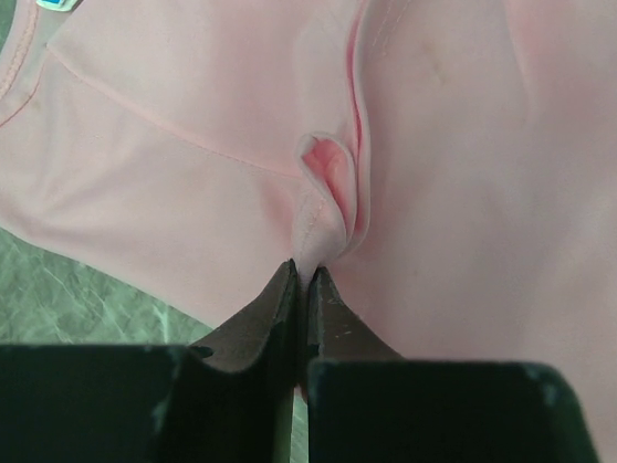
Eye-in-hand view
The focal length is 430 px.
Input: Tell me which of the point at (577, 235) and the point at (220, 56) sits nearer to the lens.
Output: point at (577, 235)
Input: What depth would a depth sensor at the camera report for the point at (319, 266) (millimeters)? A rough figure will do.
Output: 144
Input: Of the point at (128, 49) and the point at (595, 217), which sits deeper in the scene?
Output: point at (128, 49)
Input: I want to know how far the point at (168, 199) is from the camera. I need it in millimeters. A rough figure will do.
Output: 212
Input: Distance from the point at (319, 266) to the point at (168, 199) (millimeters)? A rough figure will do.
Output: 102
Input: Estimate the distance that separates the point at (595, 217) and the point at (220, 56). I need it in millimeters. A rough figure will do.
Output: 182
